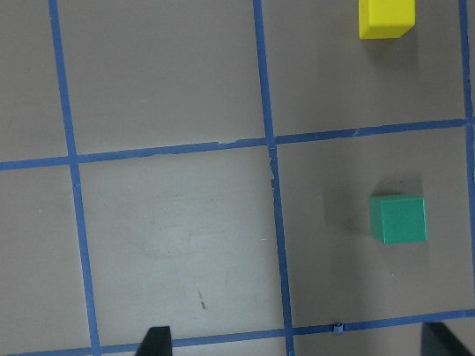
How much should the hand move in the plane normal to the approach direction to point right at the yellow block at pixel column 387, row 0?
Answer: Move the gripper 0.118 m right and 0.222 m up.
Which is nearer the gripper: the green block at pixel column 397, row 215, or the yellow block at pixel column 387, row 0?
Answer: The nearer one: the green block.
